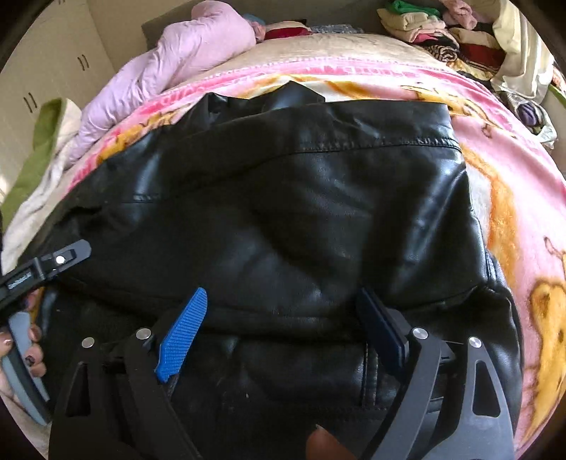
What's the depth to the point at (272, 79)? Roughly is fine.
33 centimeters
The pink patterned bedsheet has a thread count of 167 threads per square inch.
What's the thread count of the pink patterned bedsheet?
It's 167 threads per square inch.
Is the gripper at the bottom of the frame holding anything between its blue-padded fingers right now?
No, nothing between them
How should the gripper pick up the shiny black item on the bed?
Pinch a fold gently and lift slowly so the material doesn't get scratched or stretched.
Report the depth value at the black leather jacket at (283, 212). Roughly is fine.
13 centimeters
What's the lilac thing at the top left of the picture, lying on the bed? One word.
Pillow
